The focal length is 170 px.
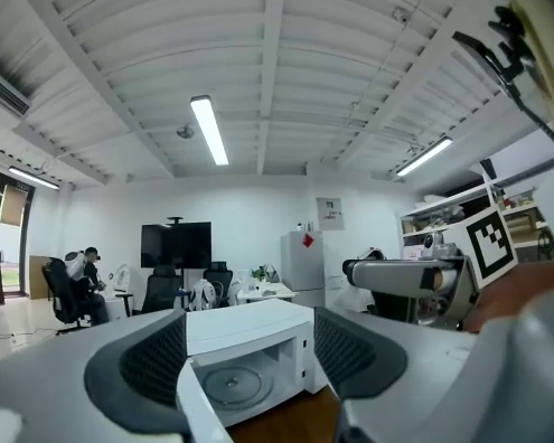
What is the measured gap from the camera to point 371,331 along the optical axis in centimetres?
5.4

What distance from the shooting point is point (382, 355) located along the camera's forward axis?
0.044 m

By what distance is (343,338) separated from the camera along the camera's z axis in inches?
2.46

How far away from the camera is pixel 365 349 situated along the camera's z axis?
0.165ft

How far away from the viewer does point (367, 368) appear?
0.047m

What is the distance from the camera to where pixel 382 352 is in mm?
45

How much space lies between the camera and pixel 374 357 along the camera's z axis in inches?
1.80

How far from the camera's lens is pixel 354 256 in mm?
2860

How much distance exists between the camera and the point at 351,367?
54 mm
